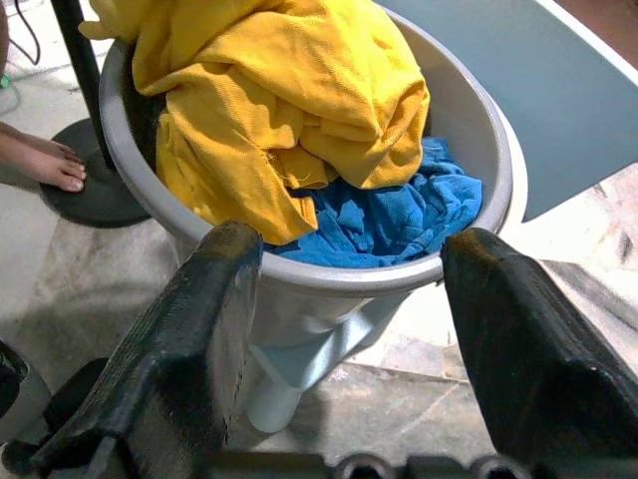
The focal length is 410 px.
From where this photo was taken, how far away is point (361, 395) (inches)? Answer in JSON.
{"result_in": 31.7}
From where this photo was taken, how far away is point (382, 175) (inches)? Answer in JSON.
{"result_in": 13.2}
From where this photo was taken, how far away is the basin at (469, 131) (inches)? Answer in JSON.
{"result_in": 14.8}
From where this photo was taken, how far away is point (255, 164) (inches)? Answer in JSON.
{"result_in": 10.9}
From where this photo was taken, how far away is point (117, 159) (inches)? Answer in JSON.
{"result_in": 9.6}
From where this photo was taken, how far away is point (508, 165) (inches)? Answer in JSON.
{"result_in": 13.0}
